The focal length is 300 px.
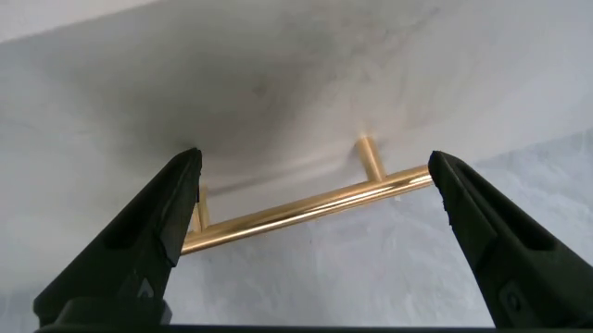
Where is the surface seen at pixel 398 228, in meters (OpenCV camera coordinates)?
(0.204, 0.122, 0.593)

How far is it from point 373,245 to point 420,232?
0.090m

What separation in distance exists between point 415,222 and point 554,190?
275mm

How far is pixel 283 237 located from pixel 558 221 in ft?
1.710

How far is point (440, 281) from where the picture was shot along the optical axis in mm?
543

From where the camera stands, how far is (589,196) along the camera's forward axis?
570 millimetres

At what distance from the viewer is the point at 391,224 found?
59.8 centimetres

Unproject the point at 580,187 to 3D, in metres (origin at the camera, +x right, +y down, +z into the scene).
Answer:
(0.555, 0.040, 0.580)

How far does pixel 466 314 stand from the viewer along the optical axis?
0.524 meters

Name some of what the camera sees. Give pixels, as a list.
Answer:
- brass handle [306, 212]

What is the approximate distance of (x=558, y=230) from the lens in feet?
1.804

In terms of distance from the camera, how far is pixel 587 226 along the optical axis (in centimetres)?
55.2

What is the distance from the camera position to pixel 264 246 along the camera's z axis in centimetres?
61.7

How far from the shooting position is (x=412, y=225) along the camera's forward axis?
58.4cm

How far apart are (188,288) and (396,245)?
42.7cm
